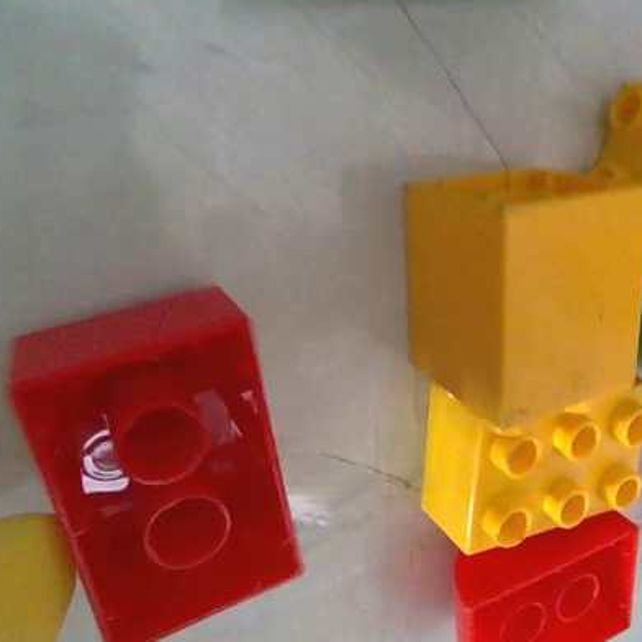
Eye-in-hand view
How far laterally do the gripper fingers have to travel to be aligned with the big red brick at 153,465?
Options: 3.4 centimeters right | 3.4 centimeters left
3.4 centimeters left
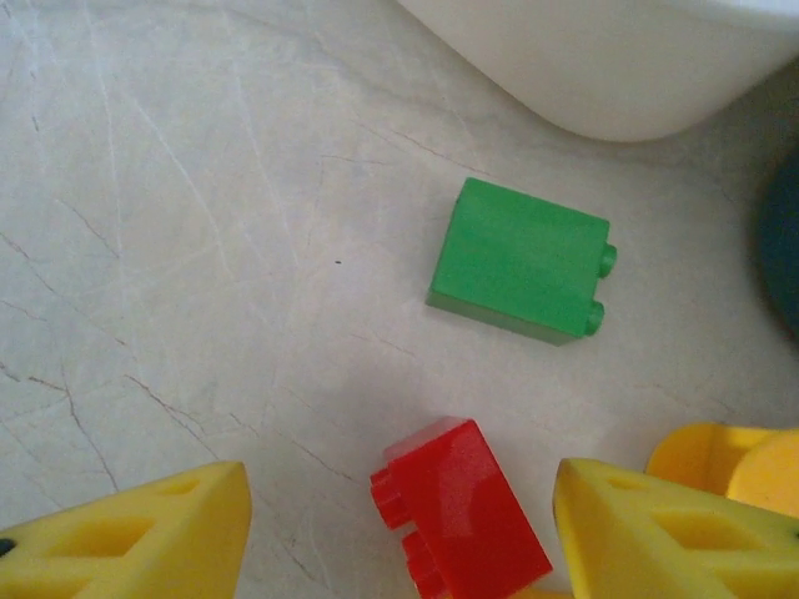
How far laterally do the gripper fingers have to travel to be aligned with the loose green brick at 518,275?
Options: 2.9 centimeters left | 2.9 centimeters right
2.9 centimeters right
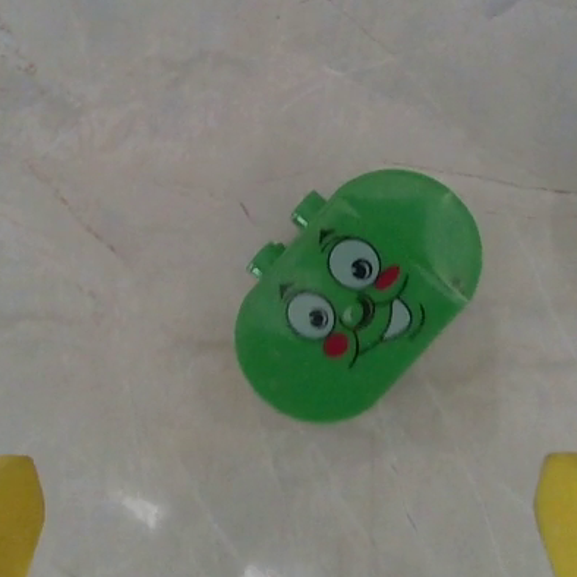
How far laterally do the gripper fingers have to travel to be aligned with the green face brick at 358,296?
1.6 centimeters right
